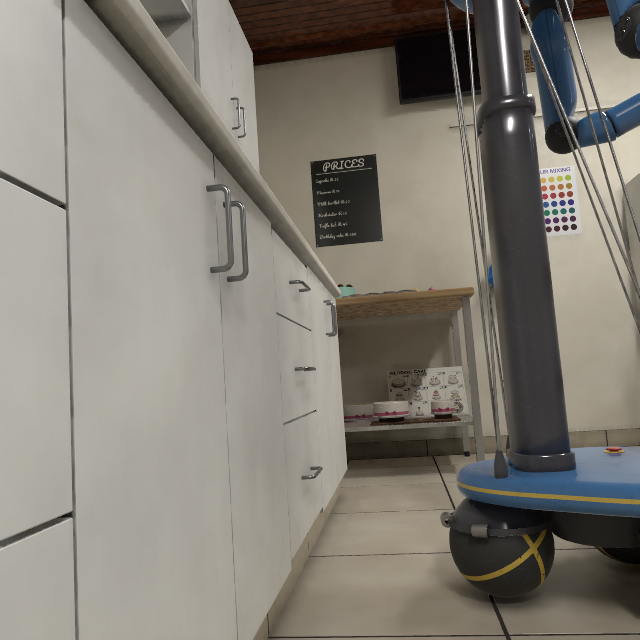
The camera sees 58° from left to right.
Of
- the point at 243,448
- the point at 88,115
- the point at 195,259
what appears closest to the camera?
the point at 88,115

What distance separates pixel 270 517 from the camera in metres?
1.050

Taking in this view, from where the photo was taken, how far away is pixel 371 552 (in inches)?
63.52

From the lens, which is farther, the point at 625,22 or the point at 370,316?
the point at 370,316

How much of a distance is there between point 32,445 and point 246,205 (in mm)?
732

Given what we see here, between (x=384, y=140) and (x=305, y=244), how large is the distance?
2282 millimetres

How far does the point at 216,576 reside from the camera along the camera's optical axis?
740 millimetres

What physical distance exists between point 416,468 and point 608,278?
160.3cm

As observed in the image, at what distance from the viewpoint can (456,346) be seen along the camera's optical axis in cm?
334.7

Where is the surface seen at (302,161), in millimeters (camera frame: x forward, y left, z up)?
(3684, 112, 1015)

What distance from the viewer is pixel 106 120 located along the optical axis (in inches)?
21.35

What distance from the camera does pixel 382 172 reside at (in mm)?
3606

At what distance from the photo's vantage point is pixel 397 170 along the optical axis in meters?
3.594

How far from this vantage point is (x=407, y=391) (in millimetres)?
3214

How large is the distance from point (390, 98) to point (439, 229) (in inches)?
35.59

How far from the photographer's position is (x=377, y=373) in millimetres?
3492

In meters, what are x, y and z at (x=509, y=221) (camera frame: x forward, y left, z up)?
(1.245, -0.410, 0.213)

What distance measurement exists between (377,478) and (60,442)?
8.171 feet

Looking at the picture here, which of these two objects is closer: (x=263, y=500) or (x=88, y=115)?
(x=88, y=115)

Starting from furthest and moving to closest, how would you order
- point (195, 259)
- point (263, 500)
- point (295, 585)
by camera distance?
point (295, 585), point (263, 500), point (195, 259)

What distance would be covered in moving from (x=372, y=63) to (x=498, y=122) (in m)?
2.698

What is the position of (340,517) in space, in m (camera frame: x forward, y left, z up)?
(2.046, -0.073, -0.703)

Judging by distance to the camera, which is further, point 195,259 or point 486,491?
point 486,491
